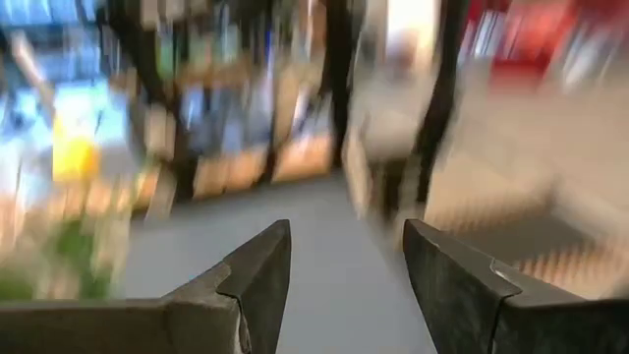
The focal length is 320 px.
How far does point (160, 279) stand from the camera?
54.7 cm

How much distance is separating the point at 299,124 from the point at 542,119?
3.108m

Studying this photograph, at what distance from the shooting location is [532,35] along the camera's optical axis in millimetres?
3324

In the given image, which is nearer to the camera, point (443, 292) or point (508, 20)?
point (443, 292)

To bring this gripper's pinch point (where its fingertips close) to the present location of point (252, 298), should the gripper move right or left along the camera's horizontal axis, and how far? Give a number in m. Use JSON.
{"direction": "left", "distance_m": 0.024}

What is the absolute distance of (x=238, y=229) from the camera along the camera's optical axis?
644 millimetres

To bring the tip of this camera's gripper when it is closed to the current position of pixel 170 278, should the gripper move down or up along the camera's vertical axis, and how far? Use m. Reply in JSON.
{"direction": "down", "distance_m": 0.152}

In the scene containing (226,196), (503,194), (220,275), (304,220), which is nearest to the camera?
(220,275)

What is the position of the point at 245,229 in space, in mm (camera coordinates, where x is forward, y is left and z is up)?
(643, 147, -100)

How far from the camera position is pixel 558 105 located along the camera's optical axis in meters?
3.152

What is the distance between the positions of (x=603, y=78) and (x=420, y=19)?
7.062 ft

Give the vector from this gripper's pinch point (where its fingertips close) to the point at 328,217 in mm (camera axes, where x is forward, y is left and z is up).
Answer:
(547, -12, -58)

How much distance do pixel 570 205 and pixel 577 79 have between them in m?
2.471

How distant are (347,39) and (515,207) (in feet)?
5.903

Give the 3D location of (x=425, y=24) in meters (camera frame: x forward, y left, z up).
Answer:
(3.873, -1.314, 1.911)

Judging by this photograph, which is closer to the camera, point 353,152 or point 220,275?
point 220,275

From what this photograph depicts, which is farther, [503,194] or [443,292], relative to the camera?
[503,194]

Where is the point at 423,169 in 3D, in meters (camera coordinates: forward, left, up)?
(0.811, -0.268, 0.027)

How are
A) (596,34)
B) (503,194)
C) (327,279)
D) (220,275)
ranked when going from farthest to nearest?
1. (596,34)
2. (503,194)
3. (327,279)
4. (220,275)

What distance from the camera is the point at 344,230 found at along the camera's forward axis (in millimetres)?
618

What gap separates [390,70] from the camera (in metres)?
4.141

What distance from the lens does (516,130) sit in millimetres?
2777

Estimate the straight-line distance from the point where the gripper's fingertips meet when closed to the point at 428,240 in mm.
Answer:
31

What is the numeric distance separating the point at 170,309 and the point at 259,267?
0.035 meters

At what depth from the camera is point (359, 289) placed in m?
0.501

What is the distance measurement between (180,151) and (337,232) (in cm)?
35.5

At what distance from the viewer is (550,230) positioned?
1.735 meters
